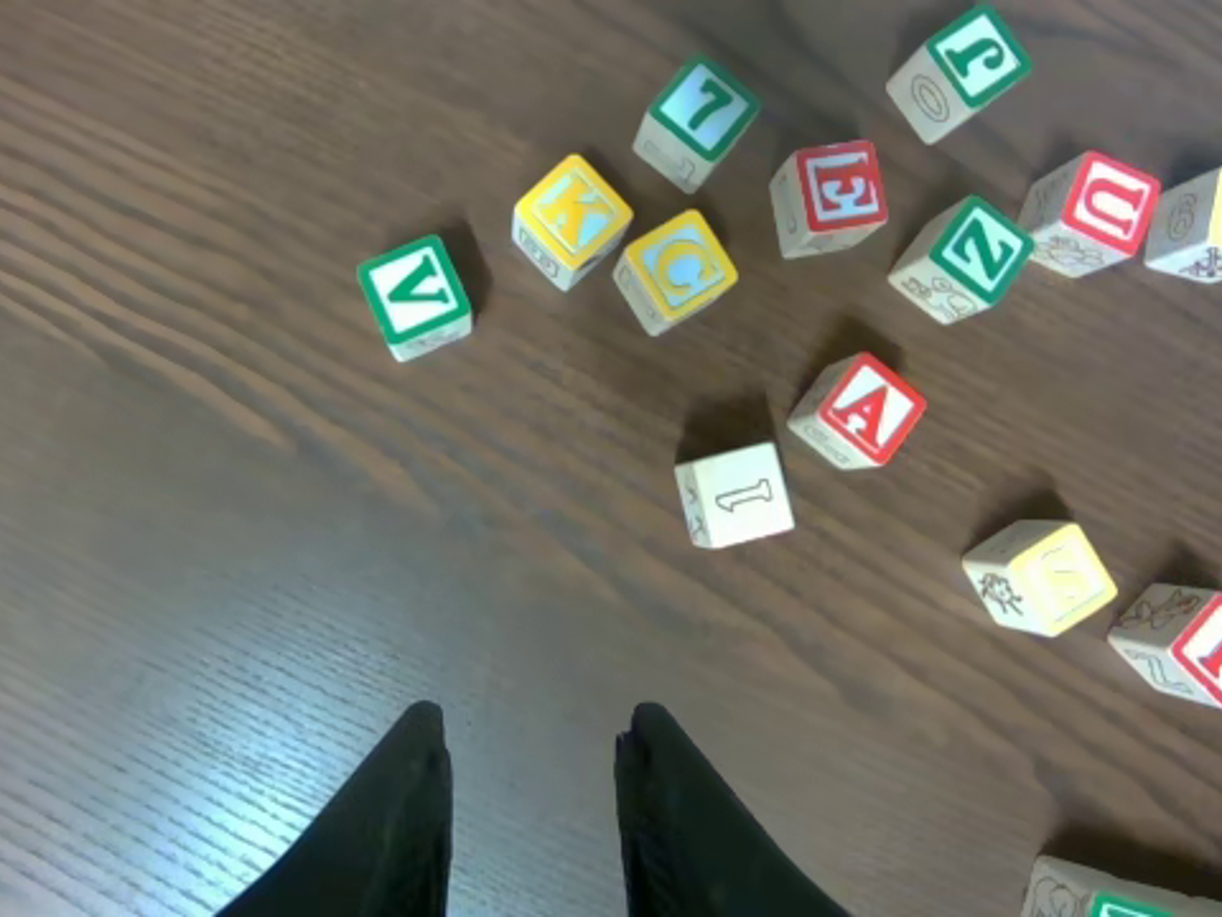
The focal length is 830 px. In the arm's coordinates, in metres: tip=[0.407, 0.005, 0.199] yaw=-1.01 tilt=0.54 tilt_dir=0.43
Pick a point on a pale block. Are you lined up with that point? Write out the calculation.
Pale block: at (734, 487)
Where the gripper would land: (479, 599)
Error right in the image: about 0.084 m
Error up in the image: about 0.039 m
Image right, in the arm's axes = (cos(yaw), sin(yaw)) = (cos(-1.01), sin(-1.01)) = (0.532, -0.847)
Image up, in the arm's axes = (-sin(yaw), cos(yaw)) = (0.847, 0.532)
Move = error right * image right + error up * image up = 0.084 * (0.532, -0.847) + 0.039 * (0.847, 0.532) = (0.078, -0.050) m
New position = tip + move = (0.407, 0.005) + (0.078, -0.050) = (0.485, -0.045) m
Distance to move = sqrt(0.078^2 + (-0.050)^2) = 0.093 m
Lined up (within 0.02 m)? 0.093 >= 0.02, so no
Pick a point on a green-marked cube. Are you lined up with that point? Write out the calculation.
Green-marked cube: at (406, 278)
Where the gripper would land: (479, 599)
Error right in the image: about -0.027 m
Error up in the image: about 0.108 m
Image right, in the arm's axes = (cos(yaw), sin(yaw)) = (cos(-1.01), sin(-1.01)) = (0.532, -0.847)
Image up, in the arm's axes = (-sin(yaw), cos(yaw)) = (0.847, 0.532)
Move = error right * image right + error up * image up = -0.027 * (0.532, -0.847) + 0.108 * (0.847, 0.532) = (0.077, 0.080) m
New position = tip + move = (0.407, 0.005) + (0.077, 0.080) = (0.484, 0.085) m
Distance to move = sqrt(0.077^2 + 0.080^2) = 0.111 m
Lined up (within 0.02 m)? 0.111 >= 0.02, so no
